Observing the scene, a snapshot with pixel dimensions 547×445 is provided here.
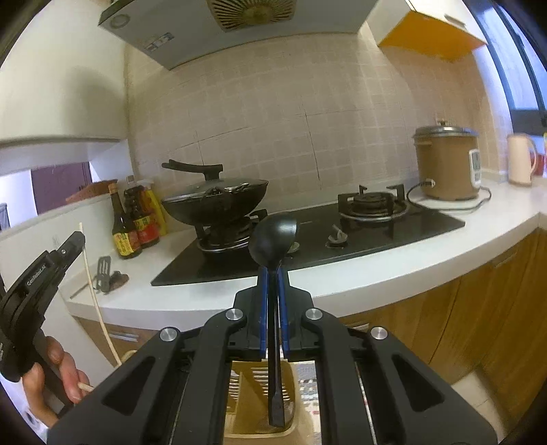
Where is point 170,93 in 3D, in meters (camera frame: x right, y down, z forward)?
(-0.458, -0.581, 0.736)

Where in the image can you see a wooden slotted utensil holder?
(253,404)

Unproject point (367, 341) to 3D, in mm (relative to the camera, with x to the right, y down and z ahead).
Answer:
(36, 44, 64)

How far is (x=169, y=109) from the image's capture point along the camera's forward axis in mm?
758

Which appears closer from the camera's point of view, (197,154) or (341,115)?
(341,115)

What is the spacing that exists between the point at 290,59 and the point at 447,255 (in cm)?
87.5

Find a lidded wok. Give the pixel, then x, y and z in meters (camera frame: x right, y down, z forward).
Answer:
(215,202), at (-0.124, -0.045, 0.447)

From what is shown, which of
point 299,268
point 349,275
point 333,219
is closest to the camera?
point 349,275

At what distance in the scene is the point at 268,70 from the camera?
0.701 m

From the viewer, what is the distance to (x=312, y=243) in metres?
0.451

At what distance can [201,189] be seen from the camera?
0.461 meters

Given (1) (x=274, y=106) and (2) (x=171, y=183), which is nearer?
(1) (x=274, y=106)

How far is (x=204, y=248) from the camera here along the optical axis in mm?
552

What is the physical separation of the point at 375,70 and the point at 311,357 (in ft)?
3.407

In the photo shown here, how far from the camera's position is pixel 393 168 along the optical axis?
2.580 ft

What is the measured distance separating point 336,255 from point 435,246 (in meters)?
0.199

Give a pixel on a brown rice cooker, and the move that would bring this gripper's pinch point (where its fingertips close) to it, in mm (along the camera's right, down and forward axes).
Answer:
[446, 164], offset (554, -222, 352)

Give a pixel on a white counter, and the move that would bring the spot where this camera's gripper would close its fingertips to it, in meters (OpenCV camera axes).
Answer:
[376, 270], offset (0.164, 0.039, 0.171)

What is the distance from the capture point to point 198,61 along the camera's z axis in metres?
0.690

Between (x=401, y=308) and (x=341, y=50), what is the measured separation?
3.181ft

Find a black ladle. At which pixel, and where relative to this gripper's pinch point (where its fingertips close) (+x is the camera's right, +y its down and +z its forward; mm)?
[273, 231], offset (0, -31, 1)

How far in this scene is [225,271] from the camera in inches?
16.15

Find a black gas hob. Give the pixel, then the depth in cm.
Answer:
(342, 233), 40.7 cm
